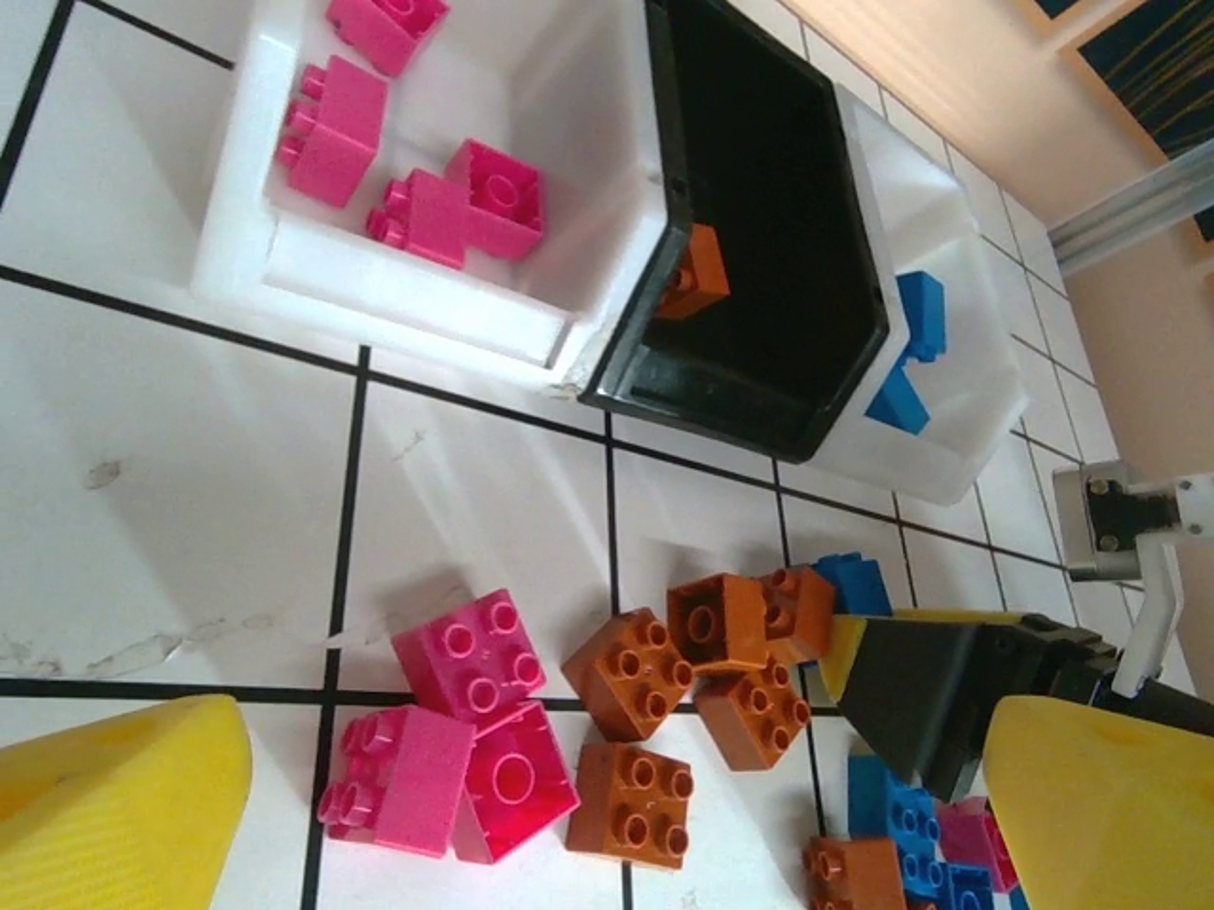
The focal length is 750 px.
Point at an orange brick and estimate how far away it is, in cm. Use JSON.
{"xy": [634, 791], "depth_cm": 22.8}
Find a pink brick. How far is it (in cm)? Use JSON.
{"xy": [389, 33], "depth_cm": 26.5}
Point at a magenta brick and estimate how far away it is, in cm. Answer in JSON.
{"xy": [520, 791], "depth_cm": 20.3}
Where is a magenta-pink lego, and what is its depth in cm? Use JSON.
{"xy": [399, 795], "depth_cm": 17.5}
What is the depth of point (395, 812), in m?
0.173
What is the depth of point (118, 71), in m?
0.224
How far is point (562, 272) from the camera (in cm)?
25.9
